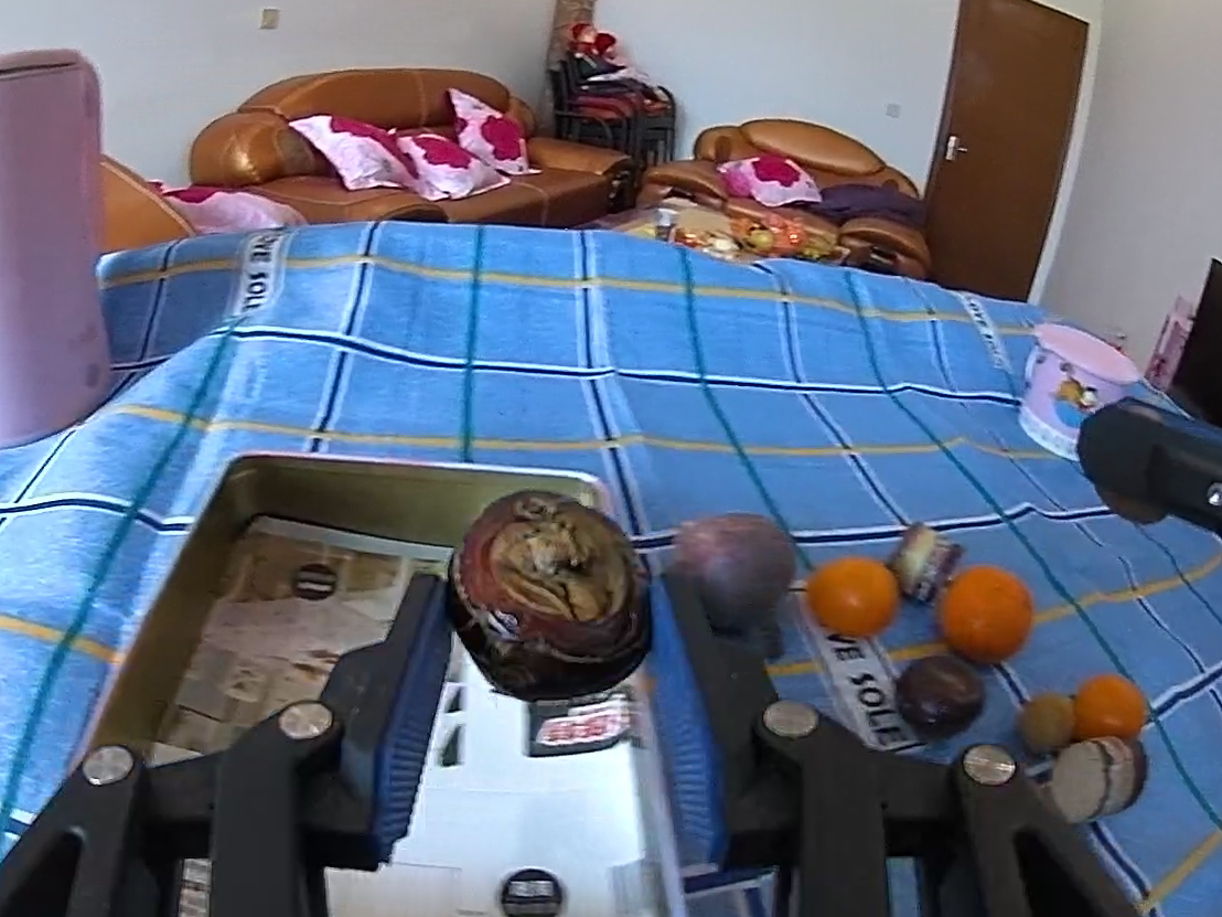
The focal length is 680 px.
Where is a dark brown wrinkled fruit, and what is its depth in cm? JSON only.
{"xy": [550, 614], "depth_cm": 10.9}
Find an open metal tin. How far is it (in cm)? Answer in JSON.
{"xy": [214, 547], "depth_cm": 23.0}
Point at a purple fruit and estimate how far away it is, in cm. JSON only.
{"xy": [730, 572], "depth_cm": 23.7}
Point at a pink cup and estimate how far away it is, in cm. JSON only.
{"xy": [1073, 388], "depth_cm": 40.4}
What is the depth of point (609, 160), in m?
3.437
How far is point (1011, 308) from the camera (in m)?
0.563
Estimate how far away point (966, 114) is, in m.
3.268
